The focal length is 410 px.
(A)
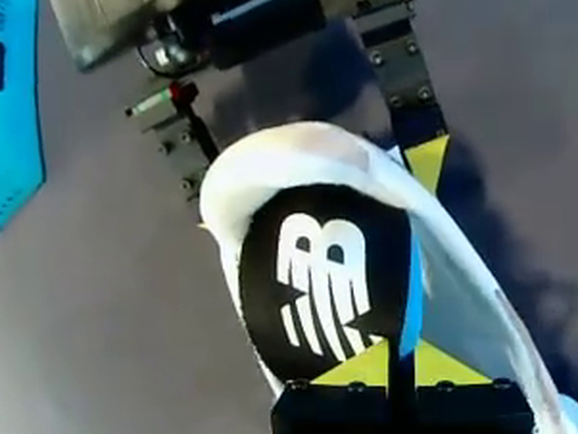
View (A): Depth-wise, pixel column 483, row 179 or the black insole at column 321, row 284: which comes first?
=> black insole at column 321, row 284
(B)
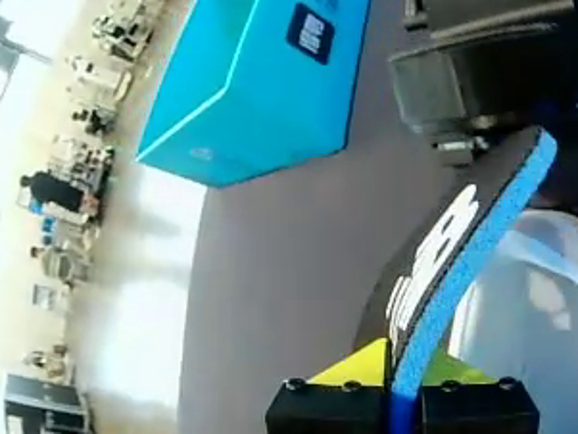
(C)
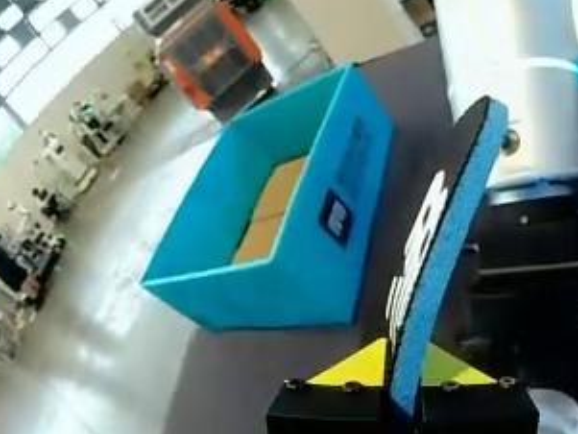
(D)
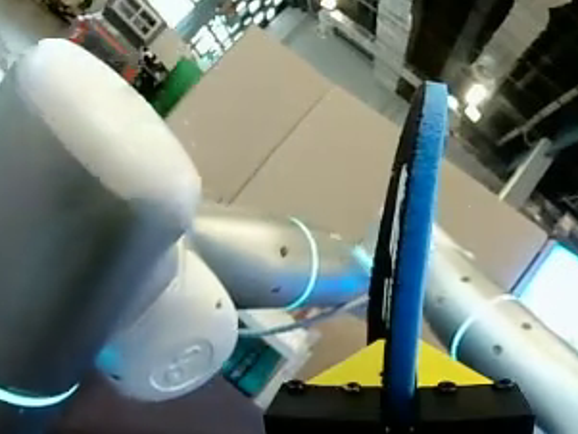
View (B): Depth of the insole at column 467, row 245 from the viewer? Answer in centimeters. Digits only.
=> 8.4
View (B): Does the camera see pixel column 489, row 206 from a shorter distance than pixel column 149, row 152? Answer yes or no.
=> Yes
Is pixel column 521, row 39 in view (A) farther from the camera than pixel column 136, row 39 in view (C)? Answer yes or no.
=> No
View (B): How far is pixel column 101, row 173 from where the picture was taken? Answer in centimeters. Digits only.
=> 668.5
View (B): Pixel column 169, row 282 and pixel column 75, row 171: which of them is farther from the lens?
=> pixel column 75, row 171
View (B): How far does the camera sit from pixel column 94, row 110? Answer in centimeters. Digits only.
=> 720.4
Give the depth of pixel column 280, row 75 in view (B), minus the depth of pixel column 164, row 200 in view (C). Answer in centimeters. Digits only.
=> -356.6
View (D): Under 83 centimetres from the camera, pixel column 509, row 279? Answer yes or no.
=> No
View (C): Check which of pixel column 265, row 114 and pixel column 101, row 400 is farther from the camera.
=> pixel column 101, row 400
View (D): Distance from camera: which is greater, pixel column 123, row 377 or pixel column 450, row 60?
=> pixel column 450, row 60
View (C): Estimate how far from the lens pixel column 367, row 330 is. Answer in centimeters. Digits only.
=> 44.3
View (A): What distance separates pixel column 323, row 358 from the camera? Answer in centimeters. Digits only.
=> 11.6
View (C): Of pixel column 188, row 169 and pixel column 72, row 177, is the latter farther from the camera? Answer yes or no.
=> Yes
